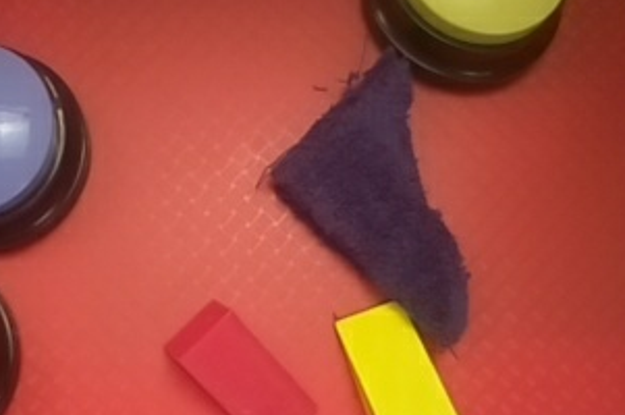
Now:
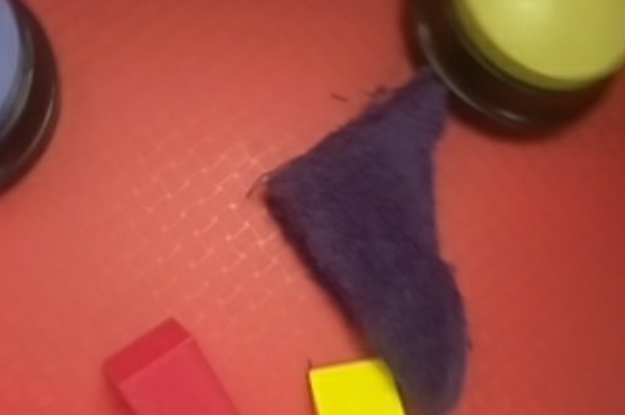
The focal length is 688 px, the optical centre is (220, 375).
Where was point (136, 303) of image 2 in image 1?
[182, 294]
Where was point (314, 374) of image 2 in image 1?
[340, 324]
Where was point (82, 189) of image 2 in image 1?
[121, 209]
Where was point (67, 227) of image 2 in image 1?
[115, 242]
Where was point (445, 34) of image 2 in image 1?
[399, 16]
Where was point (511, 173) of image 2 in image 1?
[482, 120]
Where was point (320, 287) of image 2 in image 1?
[332, 251]
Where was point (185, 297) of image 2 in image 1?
[222, 281]
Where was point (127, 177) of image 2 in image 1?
[156, 191]
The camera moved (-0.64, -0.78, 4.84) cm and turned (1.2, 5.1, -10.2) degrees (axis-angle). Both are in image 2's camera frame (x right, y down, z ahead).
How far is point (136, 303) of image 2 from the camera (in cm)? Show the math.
In image 1: (182, 294)
Lens distortion: small
Corrected for the turn = (182, 294) rotated by (-1.2, -5.1, 10.2) degrees = (134, 297)
Parallax in y = 297 - 303 = -6 px, too small to triangulate
Depth by eye ≈ 24.3 cm
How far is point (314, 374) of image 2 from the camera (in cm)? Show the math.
In image 1: (340, 324)
Lens distortion: small
Corrected for the turn = (340, 324) rotated by (-1.2, -5.1, 10.2) degrees = (284, 355)
Parallax in x = 284 - 314 = -30 px
Pixels from centre = 284 - 220 = 64 px
Depth = (focal length * move right - pixels from centre * move ahead) / parallax = (688 * (-0.64) - 64 * 4.84) / (-30) = (-440.32 - 309.76) / (-30) = -750.08 / (-30) = 25.0 cm
